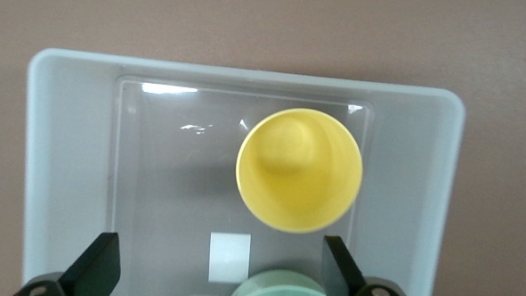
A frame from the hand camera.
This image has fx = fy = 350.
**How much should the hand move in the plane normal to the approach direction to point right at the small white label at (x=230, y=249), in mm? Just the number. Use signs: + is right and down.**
-2, 61

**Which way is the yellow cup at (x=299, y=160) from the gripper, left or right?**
right

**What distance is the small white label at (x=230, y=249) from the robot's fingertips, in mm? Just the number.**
151

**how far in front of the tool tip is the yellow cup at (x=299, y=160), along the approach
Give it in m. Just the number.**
0.127

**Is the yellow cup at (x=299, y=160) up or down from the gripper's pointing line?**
up

